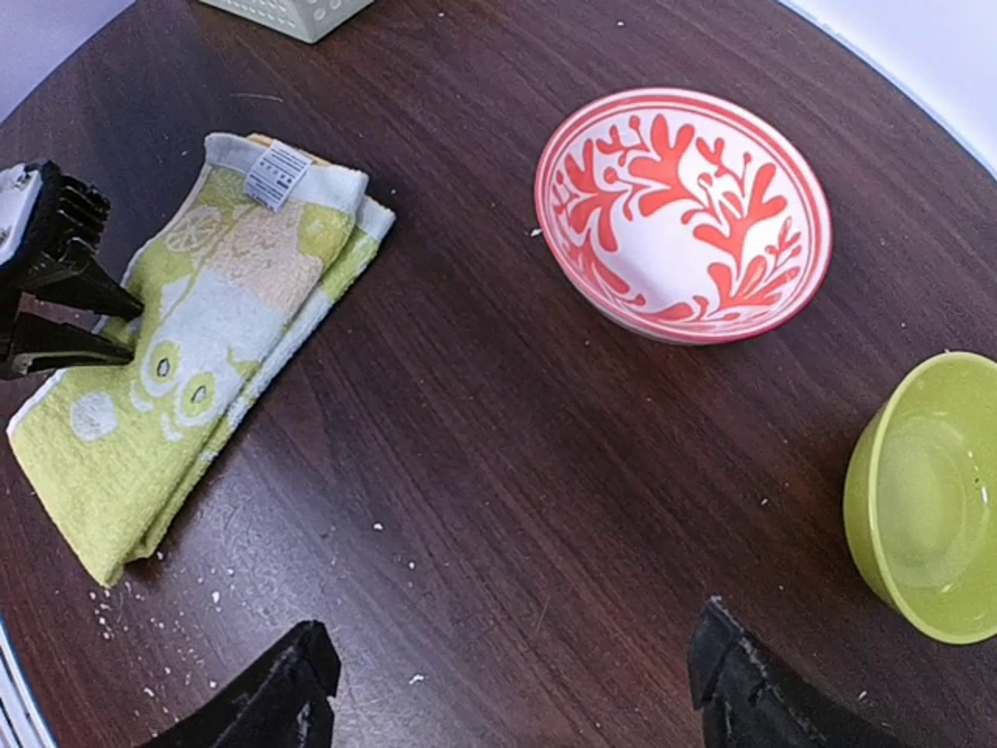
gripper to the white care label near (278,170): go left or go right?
left

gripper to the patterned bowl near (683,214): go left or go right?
right

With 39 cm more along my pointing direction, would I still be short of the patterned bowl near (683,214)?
nope

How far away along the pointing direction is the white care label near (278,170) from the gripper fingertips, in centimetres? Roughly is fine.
21 cm

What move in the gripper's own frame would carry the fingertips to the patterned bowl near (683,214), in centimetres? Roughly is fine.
right 8 cm, then up 6 cm, then forward 17 cm

